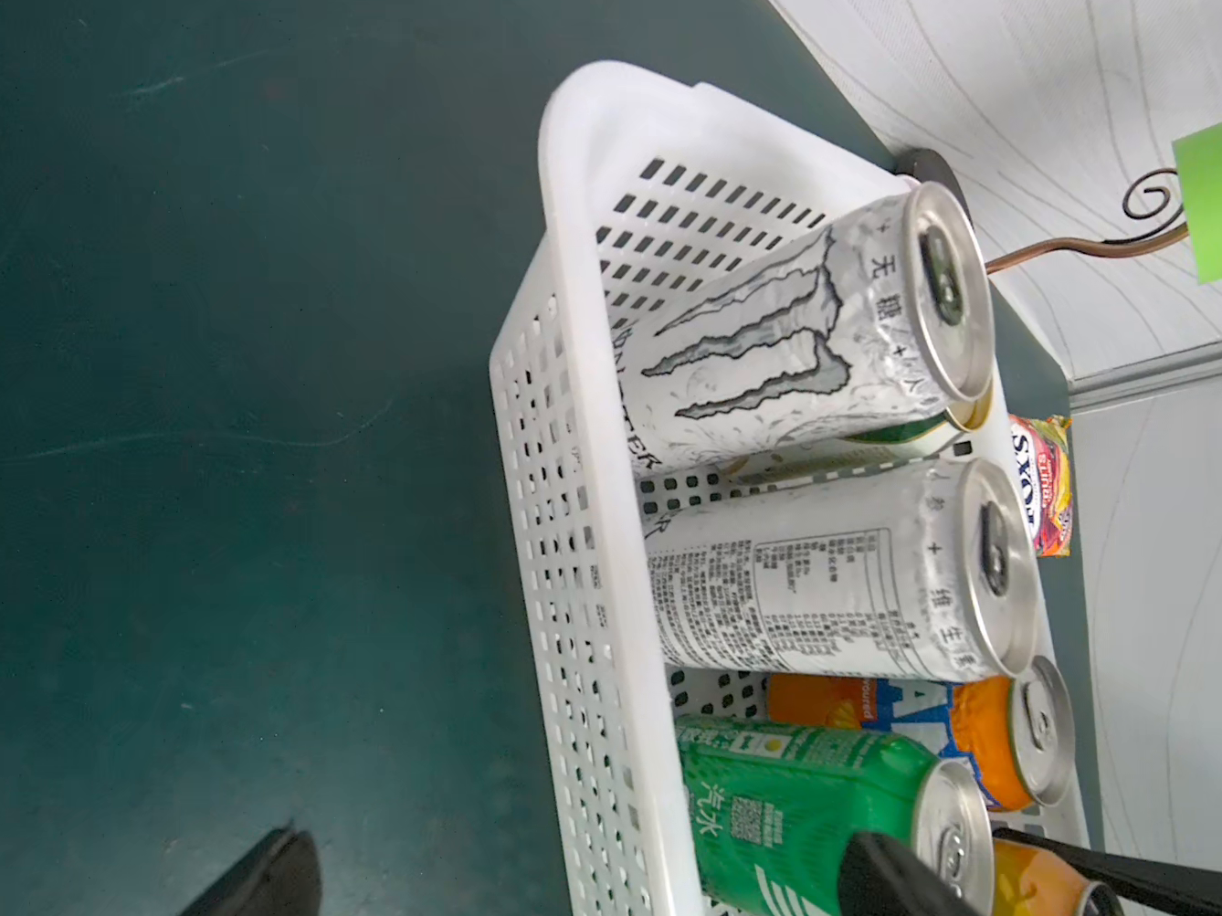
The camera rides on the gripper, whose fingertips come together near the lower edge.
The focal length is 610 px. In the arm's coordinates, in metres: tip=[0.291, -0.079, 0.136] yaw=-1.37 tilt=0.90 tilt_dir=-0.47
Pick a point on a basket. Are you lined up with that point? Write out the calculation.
Basket: at (684, 182)
Going straight down, the gripper lands at: (337, 757)
Gap right in the image ≈ 0.068 m
Gap up in the image ≈ 0.168 m
Image right, in the arm's axes = (cos(yaw), sin(yaw)) = (cos(-1.37), sin(-1.37)) = (0.199, -0.980)
Image up, in the arm's axes = (-sin(yaw), cos(yaw)) = (0.980, 0.199)
Move = gap right · image right + gap up · image up = 0.068 · (0.199, -0.980) + 0.168 · (0.980, 0.199) = (0.178, -0.033) m
New position = tip + move = (0.291, -0.079) + (0.178, -0.033) = (0.469, -0.112) m
Distance to move = √(0.178² + (-0.033)²) = 0.181 m
Lined up (within 0.02 m)? 0.181 ≥ 0.02, so no
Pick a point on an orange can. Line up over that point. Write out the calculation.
Orange can: at (1001, 726)
Going straight down, the gripper lands at: (337, 757)
Gap right in the image ≈ 0.202 m
Gap up in the image ≈ 0.005 m
Image right, in the arm's axes = (cos(yaw), sin(yaw)) = (cos(-1.37), sin(-1.37)) = (0.199, -0.980)
Image up, in the arm's axes = (-sin(yaw), cos(yaw)) = (0.980, 0.199)
Move = gap right · image right + gap up · image up = 0.202 · (0.199, -0.980) + 0.005 · (0.980, 0.199) = (0.045, -0.197) m
New position = tip + move = (0.291, -0.079) + (0.045, -0.197) = (0.336, -0.276) m
Distance to move = √(0.045² + (-0.197)²) = 0.202 m
Lined up before moving (within 0.02 m)? 0.202 ≥ 0.02, so no
